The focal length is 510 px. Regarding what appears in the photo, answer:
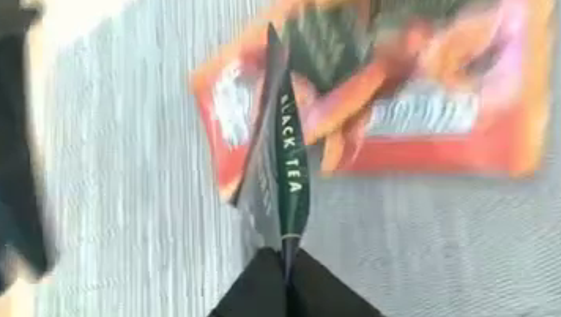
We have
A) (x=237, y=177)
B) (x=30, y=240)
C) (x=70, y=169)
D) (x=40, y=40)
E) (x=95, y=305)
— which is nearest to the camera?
(x=30, y=240)

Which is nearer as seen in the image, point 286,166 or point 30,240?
point 286,166

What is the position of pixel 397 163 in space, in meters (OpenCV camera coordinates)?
(0.036, 0.002, 0.162)

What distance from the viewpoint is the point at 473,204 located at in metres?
0.149

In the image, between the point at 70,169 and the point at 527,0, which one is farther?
the point at 70,169

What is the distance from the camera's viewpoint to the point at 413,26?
0.560ft

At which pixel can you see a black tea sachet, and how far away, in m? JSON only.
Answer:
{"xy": [282, 155], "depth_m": 0.121}

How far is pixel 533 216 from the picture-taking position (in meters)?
0.140

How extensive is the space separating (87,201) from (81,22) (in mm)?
115

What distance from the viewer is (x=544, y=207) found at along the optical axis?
0.139 meters

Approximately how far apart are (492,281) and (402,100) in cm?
6.1

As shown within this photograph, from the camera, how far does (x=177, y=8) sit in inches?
9.83

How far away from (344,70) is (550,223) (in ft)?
0.259

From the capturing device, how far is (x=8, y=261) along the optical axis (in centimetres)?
13.7

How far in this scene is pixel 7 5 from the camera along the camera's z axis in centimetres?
14.2

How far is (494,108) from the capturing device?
0.496ft

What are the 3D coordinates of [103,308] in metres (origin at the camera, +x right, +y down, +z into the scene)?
(-0.082, 0.069, 0.224)

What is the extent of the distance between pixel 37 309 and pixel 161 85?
136mm
